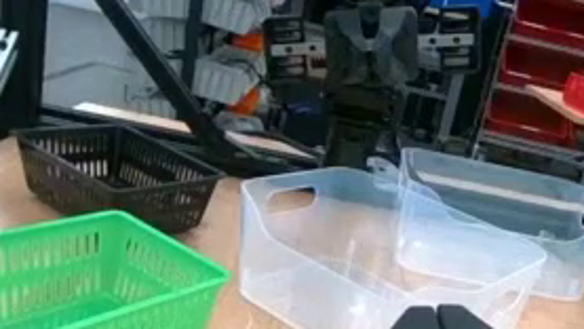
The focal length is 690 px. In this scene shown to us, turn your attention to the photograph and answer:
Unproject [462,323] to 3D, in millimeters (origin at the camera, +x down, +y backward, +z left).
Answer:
(23, -93, -24)

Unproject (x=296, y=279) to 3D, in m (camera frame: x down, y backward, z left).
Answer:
(0.077, -0.456, -0.004)

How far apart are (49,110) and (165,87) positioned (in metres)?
0.152

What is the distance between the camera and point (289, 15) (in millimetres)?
594

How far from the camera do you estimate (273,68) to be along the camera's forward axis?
598 mm

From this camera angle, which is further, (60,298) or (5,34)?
(5,34)

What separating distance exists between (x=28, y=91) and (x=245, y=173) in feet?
0.797

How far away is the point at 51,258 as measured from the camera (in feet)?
1.399

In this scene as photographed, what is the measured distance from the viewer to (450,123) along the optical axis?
4332 millimetres

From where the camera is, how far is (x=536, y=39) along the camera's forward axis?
4.022 metres

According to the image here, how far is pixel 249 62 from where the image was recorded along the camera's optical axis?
3.034 m

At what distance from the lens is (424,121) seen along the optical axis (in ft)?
14.819

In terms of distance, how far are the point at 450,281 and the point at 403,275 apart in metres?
0.042

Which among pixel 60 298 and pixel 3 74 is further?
pixel 3 74

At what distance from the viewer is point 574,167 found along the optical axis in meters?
4.065

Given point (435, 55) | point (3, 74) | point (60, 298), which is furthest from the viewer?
point (3, 74)

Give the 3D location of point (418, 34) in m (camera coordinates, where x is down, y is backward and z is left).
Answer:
(-0.109, -0.579, -0.109)

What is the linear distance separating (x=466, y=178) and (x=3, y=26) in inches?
20.11

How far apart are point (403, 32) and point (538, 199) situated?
29.1 cm

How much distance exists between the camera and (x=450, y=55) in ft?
1.922

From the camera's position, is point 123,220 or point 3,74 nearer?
point 123,220

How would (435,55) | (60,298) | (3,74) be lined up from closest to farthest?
(60,298) → (435,55) → (3,74)

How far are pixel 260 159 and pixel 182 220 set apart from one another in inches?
7.57
